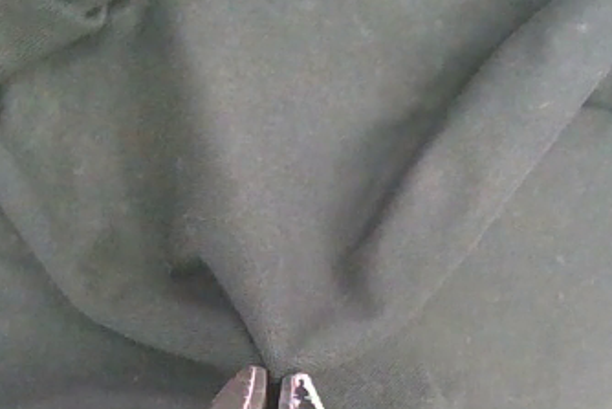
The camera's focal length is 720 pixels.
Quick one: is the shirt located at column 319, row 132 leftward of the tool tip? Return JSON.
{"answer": false}
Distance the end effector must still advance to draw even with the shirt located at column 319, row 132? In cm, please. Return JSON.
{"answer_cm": 8.1}
